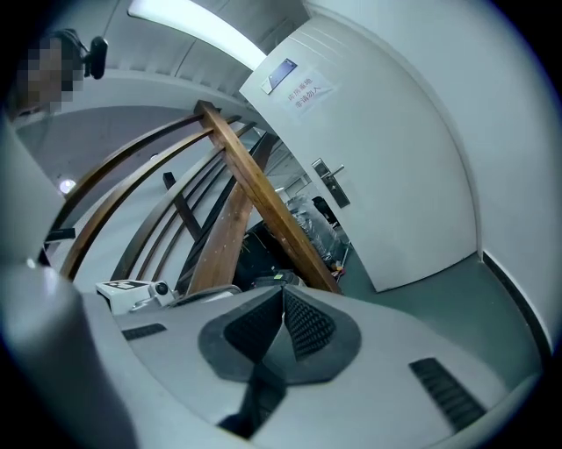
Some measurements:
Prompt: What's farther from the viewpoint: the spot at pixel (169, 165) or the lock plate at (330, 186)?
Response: spot at pixel (169, 165)

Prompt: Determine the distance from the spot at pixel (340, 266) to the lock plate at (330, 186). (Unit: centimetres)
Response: 115.9

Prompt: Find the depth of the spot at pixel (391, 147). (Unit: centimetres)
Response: 55.1

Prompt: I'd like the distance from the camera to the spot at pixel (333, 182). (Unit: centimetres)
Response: 77.9

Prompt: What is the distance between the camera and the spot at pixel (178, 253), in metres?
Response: 1.535

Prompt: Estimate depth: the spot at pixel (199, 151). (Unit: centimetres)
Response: 229.8

